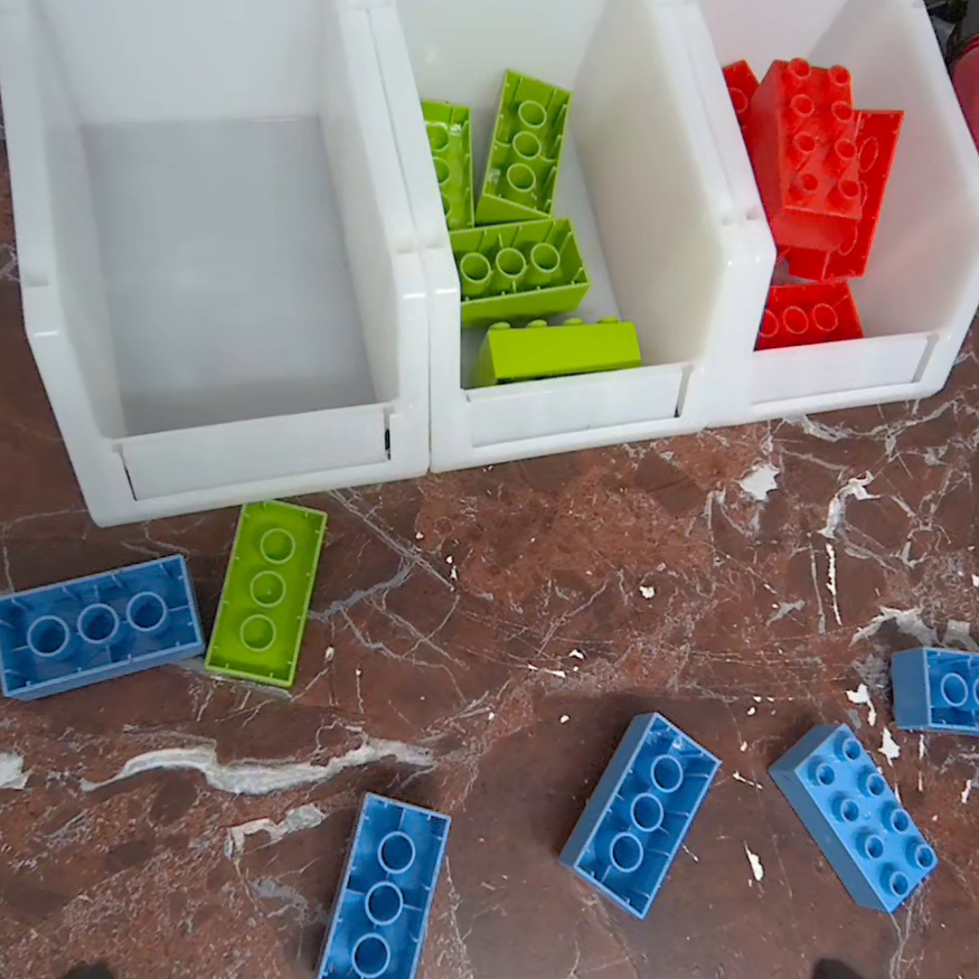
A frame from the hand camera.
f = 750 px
If the arm on the image's right takes whichever of the two is further right, which does it take, the blue lego located at [837, 791] or the blue brick located at [621, 847]?
Answer: the blue lego
If someone behind the camera can't find the lime green lego located at [255, 642], should I say check to the left or right of the blue lego located at [837, 791]?
Answer: left
Sweeping your eyes right to left across the picture, which one do you see second, the blue brick located at [621, 847] or the lime green lego located at [255, 642]?
Answer: the lime green lego
